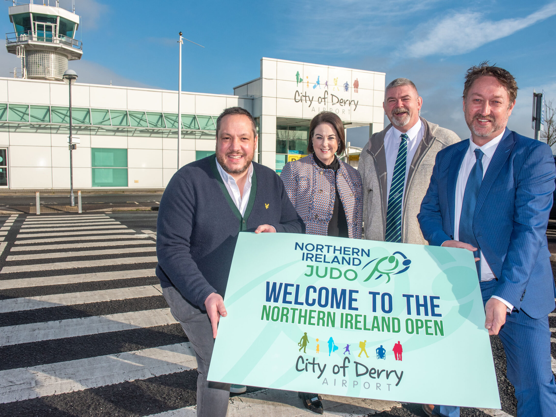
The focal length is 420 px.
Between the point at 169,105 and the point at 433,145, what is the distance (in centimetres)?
2762

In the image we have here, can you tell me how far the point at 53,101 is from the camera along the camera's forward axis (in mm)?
25620

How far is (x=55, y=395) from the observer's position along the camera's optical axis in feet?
10.3

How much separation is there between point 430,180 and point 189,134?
27811 millimetres

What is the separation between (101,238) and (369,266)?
30.3 feet

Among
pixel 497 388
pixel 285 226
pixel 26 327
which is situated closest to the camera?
pixel 497 388

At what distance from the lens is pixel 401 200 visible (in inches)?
126

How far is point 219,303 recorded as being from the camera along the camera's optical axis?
2044 mm

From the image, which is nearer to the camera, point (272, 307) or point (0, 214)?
point (272, 307)

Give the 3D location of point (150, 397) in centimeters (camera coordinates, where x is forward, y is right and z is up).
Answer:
(315, -97, -144)

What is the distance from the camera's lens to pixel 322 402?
3179 millimetres

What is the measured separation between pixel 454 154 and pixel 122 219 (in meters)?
13.2

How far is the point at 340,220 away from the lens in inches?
132

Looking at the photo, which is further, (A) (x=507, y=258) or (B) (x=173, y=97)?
(B) (x=173, y=97)

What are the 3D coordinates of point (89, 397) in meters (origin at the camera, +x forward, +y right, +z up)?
(3.12, -1.42, -1.43)

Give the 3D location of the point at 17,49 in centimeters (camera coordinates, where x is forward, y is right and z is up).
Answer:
(3970, -2513, 1531)

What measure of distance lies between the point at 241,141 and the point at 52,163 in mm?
27591

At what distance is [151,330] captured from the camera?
177 inches

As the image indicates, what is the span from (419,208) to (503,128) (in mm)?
889

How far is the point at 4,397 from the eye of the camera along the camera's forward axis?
309 cm

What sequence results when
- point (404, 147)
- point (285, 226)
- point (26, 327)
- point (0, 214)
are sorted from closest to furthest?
point (285, 226), point (404, 147), point (26, 327), point (0, 214)

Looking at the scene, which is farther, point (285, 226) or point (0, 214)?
point (0, 214)

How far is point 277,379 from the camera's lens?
193cm
